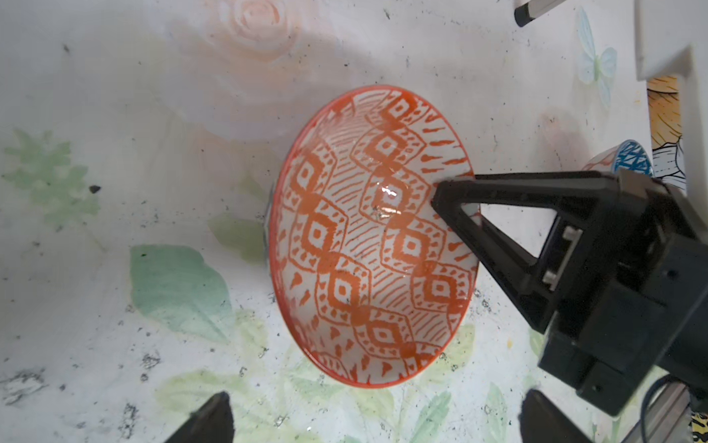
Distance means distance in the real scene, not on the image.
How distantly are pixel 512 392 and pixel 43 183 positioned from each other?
31.7 cm

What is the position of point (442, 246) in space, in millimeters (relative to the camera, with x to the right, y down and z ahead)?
(49, 12, 182)

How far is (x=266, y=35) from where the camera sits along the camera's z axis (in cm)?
17.8

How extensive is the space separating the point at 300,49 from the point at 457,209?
0.12m

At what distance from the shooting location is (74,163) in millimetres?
138

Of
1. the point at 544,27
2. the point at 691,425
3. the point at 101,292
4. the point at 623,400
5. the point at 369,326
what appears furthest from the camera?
the point at 691,425

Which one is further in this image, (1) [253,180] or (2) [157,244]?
(1) [253,180]

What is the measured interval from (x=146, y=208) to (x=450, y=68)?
214 mm

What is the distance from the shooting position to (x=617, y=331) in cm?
10.9

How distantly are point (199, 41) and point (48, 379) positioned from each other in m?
0.14

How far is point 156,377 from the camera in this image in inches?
5.86

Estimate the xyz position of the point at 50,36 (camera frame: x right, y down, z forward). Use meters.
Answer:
(-0.113, -0.065, 0.136)

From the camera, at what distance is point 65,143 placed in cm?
13.7

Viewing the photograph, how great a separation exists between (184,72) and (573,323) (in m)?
0.19

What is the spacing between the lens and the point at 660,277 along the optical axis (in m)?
0.10

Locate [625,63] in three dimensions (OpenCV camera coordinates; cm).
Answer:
(36.7, -19.9, 42.8)

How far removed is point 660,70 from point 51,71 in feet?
0.72

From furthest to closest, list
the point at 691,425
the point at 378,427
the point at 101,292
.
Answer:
1. the point at 691,425
2. the point at 378,427
3. the point at 101,292

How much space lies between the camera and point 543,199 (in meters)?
0.14

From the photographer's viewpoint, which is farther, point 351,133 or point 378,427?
point 378,427

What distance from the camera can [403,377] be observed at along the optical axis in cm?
15.1

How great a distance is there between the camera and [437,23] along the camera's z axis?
24.3 centimetres

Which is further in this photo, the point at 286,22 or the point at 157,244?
the point at 286,22
